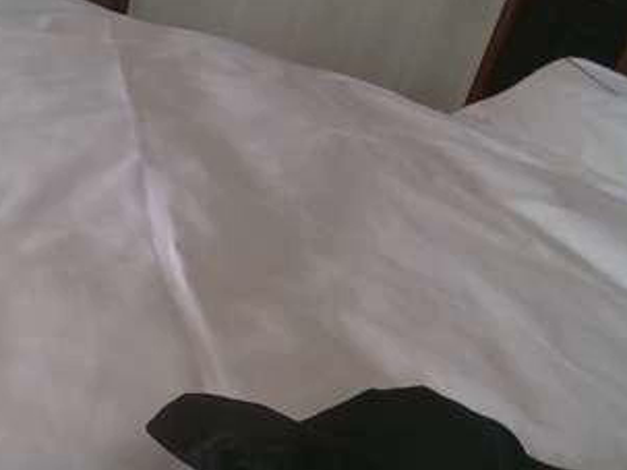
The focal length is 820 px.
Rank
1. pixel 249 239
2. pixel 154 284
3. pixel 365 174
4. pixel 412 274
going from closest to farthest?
pixel 154 284
pixel 249 239
pixel 412 274
pixel 365 174

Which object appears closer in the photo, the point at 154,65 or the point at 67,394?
the point at 67,394

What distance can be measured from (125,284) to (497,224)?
1.362 feet

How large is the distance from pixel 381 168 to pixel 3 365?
1.702 ft

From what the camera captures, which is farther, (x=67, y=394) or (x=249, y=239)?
(x=249, y=239)

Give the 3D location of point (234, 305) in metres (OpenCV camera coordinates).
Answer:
(-0.035, 0.031, 0.360)

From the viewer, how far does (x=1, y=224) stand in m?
0.379

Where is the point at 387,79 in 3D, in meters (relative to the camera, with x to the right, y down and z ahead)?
(0.302, -0.642, 3.535)

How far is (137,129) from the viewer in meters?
0.567

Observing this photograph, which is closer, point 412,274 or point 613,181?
point 412,274

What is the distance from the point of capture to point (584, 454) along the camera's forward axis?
355 millimetres

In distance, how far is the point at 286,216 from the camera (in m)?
0.526

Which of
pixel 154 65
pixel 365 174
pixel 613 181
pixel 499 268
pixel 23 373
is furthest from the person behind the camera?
pixel 613 181

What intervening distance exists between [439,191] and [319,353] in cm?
40.3

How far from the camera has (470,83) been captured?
12.000ft

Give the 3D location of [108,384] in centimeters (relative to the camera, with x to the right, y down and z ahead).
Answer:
(-6.8, 5.0, 26.5)

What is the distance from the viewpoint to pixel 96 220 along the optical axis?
0.411m

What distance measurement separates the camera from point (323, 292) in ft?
1.394

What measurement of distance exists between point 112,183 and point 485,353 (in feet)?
0.733

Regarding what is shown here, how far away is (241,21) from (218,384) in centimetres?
310.3

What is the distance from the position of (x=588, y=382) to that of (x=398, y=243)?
0.545 feet

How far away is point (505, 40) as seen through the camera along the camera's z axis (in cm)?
348.5

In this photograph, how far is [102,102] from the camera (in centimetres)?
60.6
